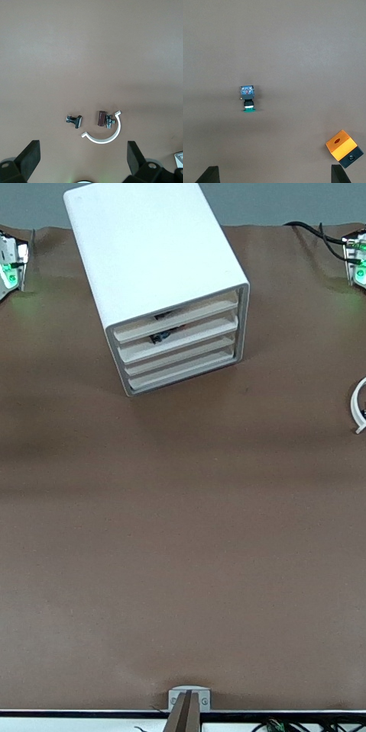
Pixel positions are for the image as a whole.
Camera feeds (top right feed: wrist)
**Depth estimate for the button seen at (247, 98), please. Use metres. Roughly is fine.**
0.56 metres

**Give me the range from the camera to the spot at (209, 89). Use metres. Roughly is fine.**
0.59 metres

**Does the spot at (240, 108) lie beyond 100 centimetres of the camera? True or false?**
False

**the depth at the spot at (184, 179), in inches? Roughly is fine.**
25 inches

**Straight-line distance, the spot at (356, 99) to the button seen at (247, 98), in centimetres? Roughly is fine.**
33 centimetres

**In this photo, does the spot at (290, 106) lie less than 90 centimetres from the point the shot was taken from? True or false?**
True

